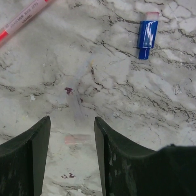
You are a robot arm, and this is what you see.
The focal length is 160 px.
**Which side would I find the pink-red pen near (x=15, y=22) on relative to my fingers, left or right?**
left

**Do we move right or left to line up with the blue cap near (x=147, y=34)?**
right

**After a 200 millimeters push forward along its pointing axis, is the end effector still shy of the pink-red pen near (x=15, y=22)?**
nope

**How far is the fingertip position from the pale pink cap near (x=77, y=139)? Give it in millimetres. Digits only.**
70

